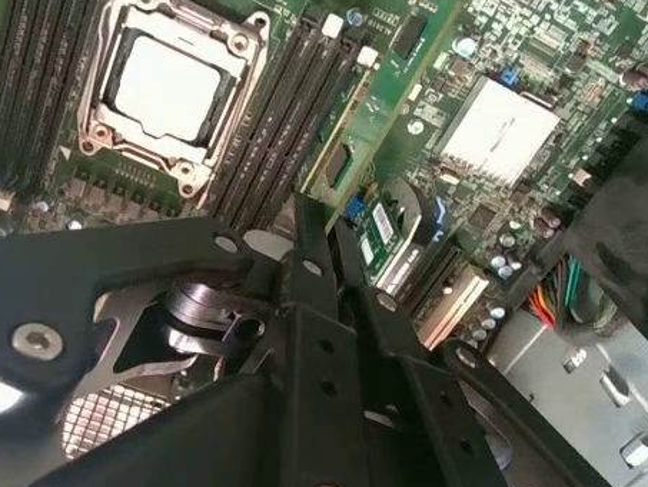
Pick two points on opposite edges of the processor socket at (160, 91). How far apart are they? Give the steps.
Physical size ≈ 8.2 cm
Endpoints: (131, 158), (198, 6)
Size in pixels = √((198 - 131)² + (158 - 6)²) = 166 px
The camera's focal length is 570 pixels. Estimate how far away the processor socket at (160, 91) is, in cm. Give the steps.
Distance from the camera = focal length · physical size / size in pixels = 570 · 8.2 / 166 = 28.2 cm
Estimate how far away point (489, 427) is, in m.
0.11
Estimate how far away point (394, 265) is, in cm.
25.1
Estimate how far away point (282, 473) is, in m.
0.07
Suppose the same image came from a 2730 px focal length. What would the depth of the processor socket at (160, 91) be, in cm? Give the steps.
Distance from the camera = focal length · physical size / size in pixels = 2730 · 8.2 / 166 = 134.9 cm
